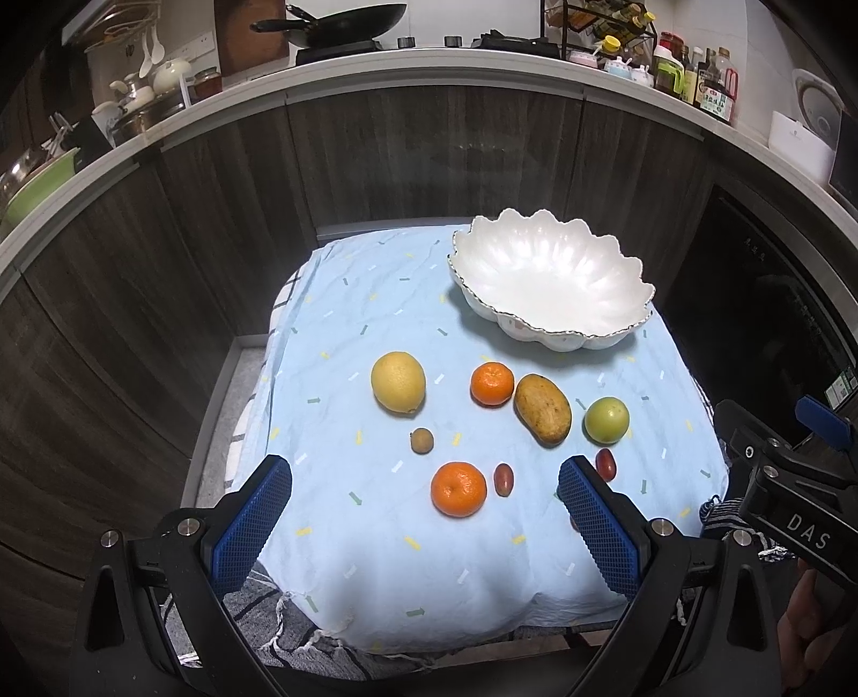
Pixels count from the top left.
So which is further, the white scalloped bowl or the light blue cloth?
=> the white scalloped bowl
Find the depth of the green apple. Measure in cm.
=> roughly 28.1 centimeters
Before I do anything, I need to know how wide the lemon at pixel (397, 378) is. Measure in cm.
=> roughly 5.2 centimeters
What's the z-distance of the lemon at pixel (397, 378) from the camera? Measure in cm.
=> roughly 30.8 centimeters
